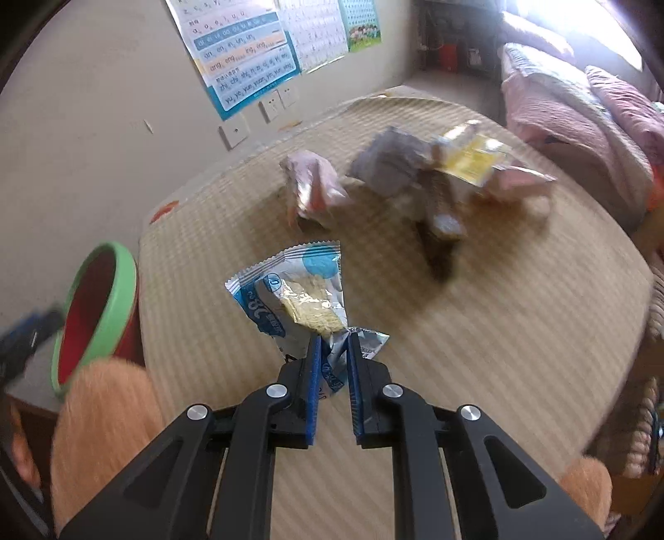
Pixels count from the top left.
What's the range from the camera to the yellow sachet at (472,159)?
187 mm.

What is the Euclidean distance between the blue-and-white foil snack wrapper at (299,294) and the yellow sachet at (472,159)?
194 mm.

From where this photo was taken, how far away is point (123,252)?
248 mm.

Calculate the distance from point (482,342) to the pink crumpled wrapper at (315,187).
178 mm.

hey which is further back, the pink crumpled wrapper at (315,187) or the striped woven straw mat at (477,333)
The pink crumpled wrapper.

